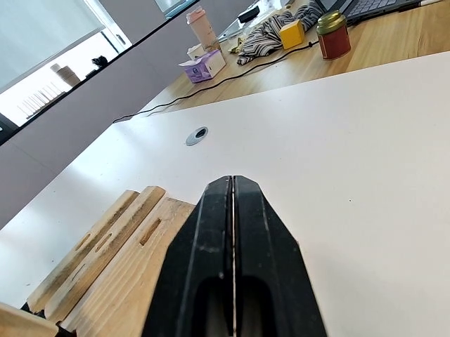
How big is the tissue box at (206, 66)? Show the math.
Real size: about 15.1 cm
Edge pixels: (186, 74), (223, 60)
Apparent size = sqrt((223 - 186)^2 + (74 - 60)^2) = 40 px
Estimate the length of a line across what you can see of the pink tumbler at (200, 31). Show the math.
Real size: about 7.8 cm
Edge pixels: (195, 34), (211, 27)
Apparent size = sqrt((211 - 195)^2 + (34 - 27)^2) = 17 px
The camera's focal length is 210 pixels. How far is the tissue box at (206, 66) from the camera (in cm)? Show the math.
Distance = focal length * real size / apparent size = 210 * 15.1 / 40 = 79.3 cm
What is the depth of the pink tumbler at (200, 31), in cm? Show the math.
Distance = focal length * real size / apparent size = 210 * 7.8 / 17 = 96.4 cm
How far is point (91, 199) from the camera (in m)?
0.53
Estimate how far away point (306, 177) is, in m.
0.25
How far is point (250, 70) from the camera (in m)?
0.61
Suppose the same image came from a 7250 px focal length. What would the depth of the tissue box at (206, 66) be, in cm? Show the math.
Distance = focal length * real size / apparent size = 7250 * 15.1 / 40 = 2736.9 cm
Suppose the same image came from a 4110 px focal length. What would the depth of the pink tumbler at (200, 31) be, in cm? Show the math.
Distance = focal length * real size / apparent size = 4110 * 7.8 / 17 = 1885.8 cm
